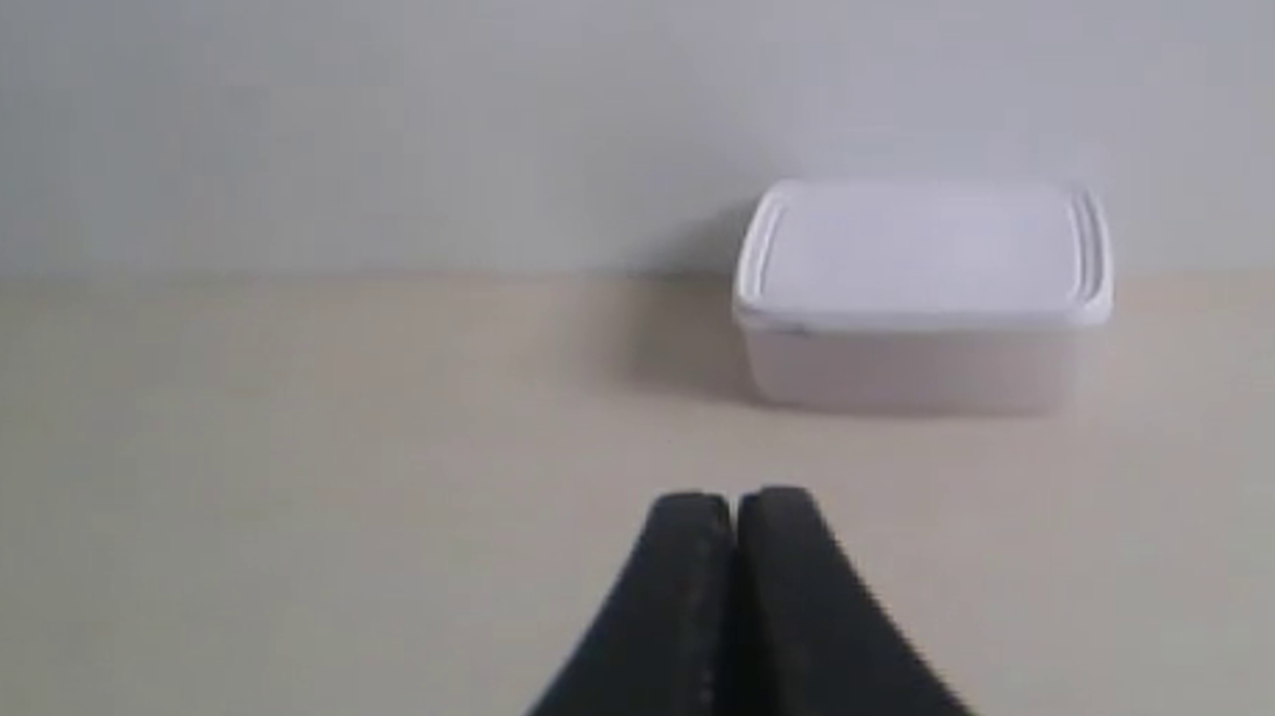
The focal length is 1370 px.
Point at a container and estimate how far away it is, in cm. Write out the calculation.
Pixel: (925, 302)
Edge pixels: (733, 296), (1112, 296)
Apparent size = 1112 - 733 = 379 px
Actual size ≈ 18.5 cm
Distance = focal length × actual size / apparent size = 1370 × 18.5 / 379 = 66.9 cm
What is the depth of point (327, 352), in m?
0.818
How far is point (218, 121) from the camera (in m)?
0.836
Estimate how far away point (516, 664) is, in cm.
59.5
